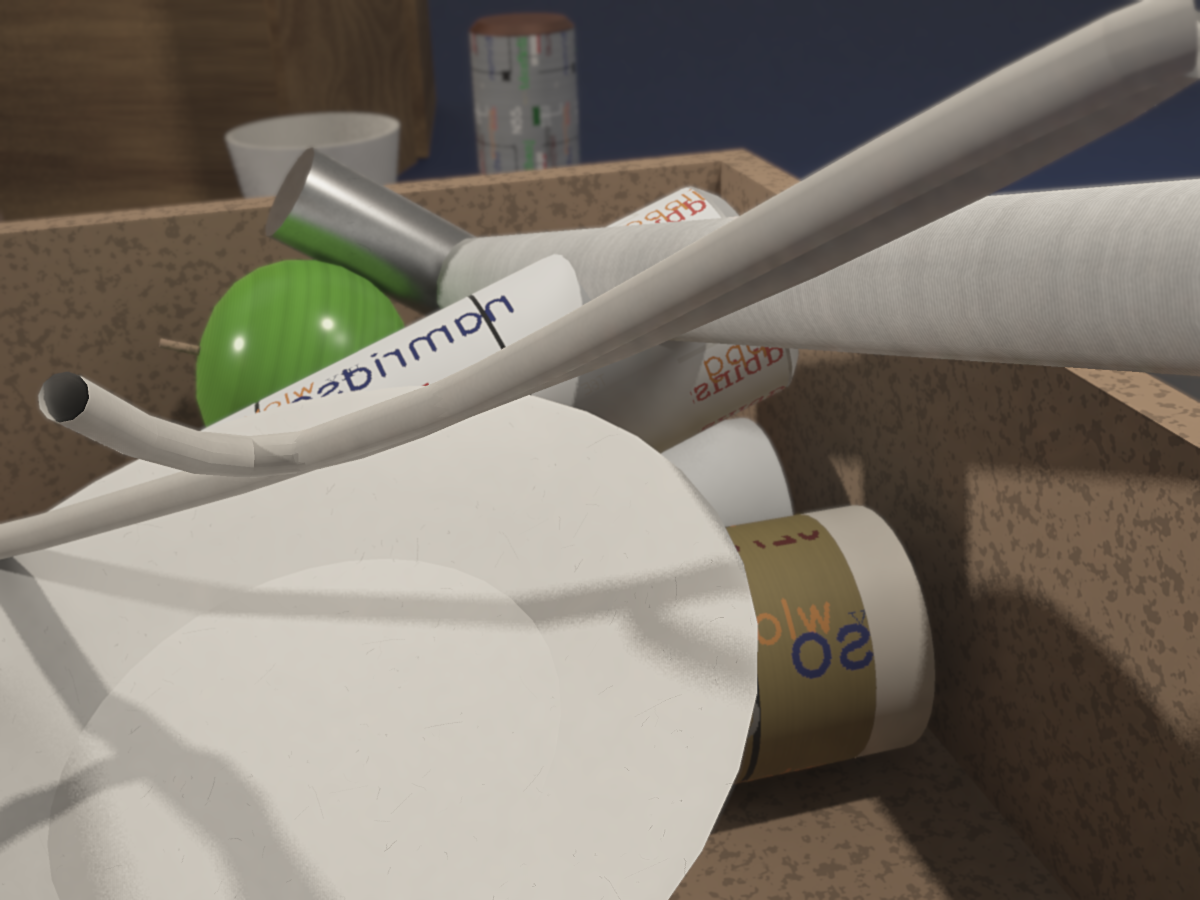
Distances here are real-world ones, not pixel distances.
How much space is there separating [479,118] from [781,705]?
45.4 centimetres

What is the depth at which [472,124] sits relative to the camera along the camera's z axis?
1102 mm

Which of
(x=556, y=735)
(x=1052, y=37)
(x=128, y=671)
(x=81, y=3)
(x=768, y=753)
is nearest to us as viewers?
(x=556, y=735)

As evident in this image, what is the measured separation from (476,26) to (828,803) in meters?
0.466

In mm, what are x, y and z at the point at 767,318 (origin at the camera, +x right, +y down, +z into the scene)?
(29, -23, 234)

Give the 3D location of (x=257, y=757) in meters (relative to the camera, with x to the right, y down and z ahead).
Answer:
(-0.060, 0.054, 0.234)

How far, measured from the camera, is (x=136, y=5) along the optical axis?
767 mm

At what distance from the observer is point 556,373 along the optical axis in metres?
0.173

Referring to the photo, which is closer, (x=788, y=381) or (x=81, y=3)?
(x=788, y=381)

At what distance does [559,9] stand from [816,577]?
62.44 inches

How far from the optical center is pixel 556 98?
2.194 ft

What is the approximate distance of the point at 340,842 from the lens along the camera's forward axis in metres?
0.217

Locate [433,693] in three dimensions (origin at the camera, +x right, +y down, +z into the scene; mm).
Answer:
(-30, 44, 238)

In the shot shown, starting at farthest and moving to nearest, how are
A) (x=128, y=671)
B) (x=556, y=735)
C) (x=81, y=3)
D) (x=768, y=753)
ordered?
1. (x=81, y=3)
2. (x=768, y=753)
3. (x=128, y=671)
4. (x=556, y=735)

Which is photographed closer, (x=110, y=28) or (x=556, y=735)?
(x=556, y=735)

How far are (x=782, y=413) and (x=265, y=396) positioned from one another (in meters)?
0.166

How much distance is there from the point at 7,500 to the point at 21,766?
20.3 cm

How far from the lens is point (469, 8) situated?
71.29 inches

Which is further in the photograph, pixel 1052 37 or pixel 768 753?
pixel 1052 37

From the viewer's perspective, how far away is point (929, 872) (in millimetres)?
304

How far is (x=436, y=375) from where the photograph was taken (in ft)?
0.937

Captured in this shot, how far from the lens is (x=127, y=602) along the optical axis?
0.870ft

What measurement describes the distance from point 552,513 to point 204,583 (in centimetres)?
7.3
